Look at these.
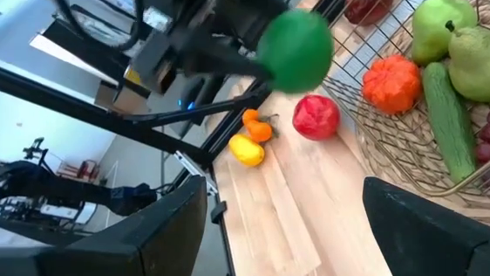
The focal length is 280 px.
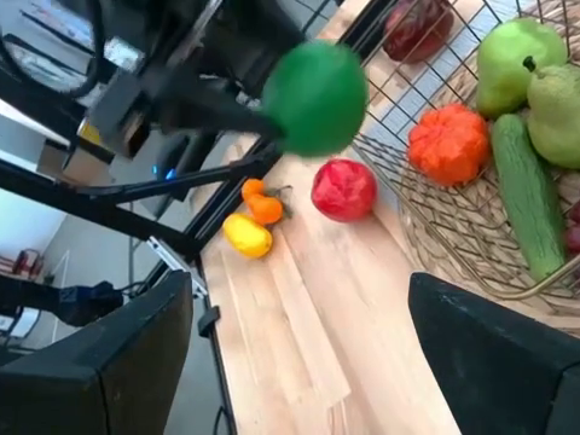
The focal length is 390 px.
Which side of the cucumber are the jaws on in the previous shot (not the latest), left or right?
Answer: left
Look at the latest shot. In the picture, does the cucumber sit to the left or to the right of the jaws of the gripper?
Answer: right
